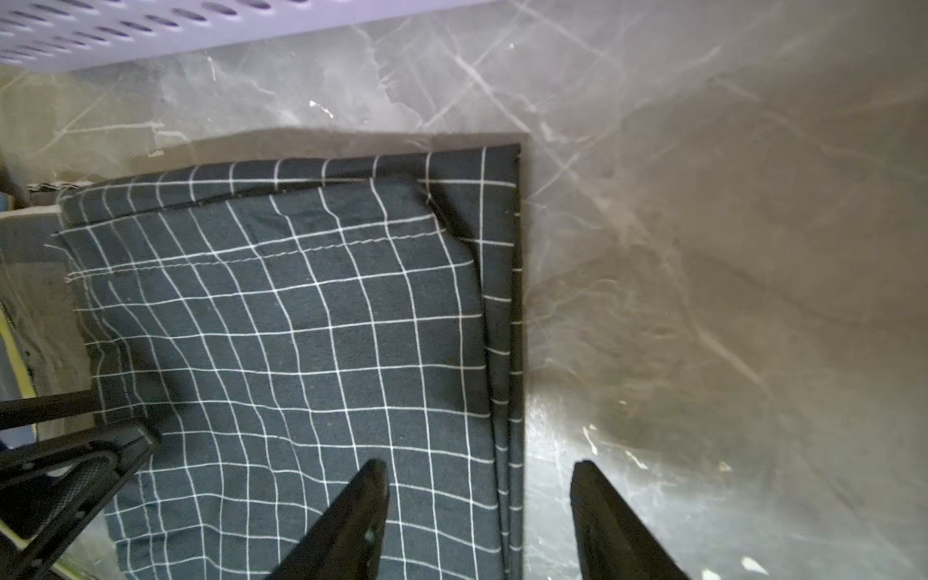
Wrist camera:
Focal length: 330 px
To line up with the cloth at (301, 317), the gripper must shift left.
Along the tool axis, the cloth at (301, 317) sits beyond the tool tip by 4.8 centimetres.
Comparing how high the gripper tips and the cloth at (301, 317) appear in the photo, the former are lower.
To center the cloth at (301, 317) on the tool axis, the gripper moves 6.9 centimetres left and 2.2 centimetres up.
